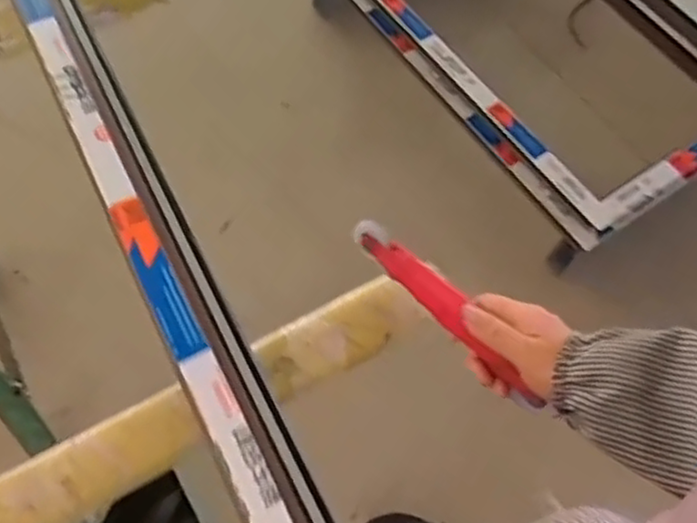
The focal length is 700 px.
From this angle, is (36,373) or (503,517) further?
(36,373)

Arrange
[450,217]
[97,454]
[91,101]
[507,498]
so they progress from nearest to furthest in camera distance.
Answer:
1. [97,454]
2. [91,101]
3. [507,498]
4. [450,217]

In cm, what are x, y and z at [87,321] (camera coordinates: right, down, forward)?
(-64.0, 14.7, 171.5)

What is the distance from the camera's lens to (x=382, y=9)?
1.679 m

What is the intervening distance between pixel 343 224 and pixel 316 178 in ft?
0.526

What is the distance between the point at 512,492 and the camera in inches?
51.62

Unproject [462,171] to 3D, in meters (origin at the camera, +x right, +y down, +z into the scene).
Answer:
(0.279, -0.220, 1.704)

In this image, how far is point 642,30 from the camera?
1795 mm

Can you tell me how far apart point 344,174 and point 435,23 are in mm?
624

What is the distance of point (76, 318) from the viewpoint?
5.542 ft

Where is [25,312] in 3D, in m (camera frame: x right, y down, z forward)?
(-0.743, 0.117, 1.609)

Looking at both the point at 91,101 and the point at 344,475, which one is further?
the point at 344,475

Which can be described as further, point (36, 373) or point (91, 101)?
point (36, 373)

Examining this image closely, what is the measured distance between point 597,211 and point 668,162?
204mm

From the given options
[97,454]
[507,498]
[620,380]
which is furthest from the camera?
[507,498]

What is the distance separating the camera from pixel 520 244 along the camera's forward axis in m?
1.786

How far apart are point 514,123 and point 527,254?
0.431 m

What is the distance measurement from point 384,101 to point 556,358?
1434 millimetres

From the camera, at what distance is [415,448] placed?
137.7cm

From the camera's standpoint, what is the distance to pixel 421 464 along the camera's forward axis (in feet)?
4.523

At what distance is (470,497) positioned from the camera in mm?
1354

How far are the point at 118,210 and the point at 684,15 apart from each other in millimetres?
1598

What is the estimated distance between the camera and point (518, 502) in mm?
1299
